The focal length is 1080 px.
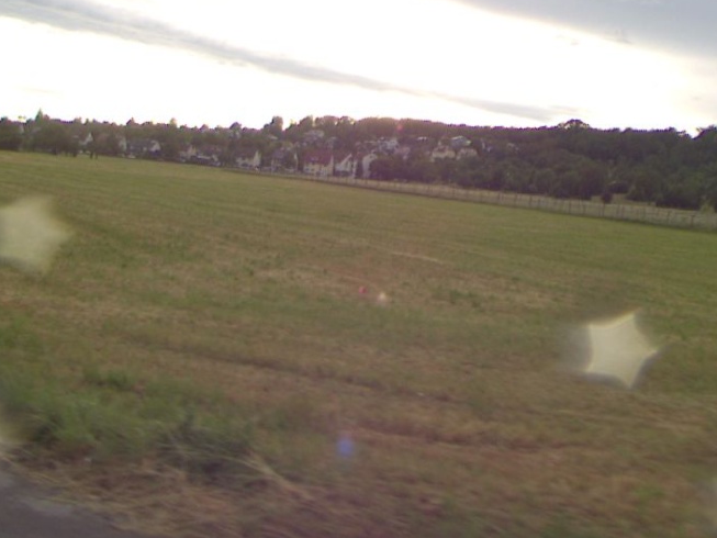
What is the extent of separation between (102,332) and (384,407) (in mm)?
3301

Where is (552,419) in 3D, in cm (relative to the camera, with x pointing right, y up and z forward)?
(144, -108, 808)

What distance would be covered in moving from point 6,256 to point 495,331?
9.33 metres

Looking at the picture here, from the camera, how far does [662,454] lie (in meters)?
7.22

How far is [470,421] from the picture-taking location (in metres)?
7.78

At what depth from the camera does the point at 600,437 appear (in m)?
7.59

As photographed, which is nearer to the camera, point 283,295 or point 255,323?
point 255,323

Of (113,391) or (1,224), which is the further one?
(1,224)

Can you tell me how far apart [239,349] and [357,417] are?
2310mm

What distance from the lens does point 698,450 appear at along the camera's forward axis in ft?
24.5

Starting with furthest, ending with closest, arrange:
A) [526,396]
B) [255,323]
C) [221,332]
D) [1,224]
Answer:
[1,224]
[255,323]
[221,332]
[526,396]

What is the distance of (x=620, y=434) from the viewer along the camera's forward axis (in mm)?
7817

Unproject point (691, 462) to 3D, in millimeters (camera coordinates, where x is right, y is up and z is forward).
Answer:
(2160, -1208, 7083)

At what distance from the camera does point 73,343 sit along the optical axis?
29.9ft

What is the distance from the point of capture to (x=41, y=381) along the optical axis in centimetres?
722

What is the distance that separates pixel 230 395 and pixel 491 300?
13.7m

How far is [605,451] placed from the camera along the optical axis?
7302 millimetres

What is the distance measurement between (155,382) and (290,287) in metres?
12.1

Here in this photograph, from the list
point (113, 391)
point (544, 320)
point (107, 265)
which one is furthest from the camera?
point (107, 265)

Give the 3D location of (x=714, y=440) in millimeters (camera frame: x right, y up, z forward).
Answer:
(2585, -1198, 7908)

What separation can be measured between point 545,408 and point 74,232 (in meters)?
22.0

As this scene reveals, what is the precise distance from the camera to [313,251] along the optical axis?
3021 centimetres
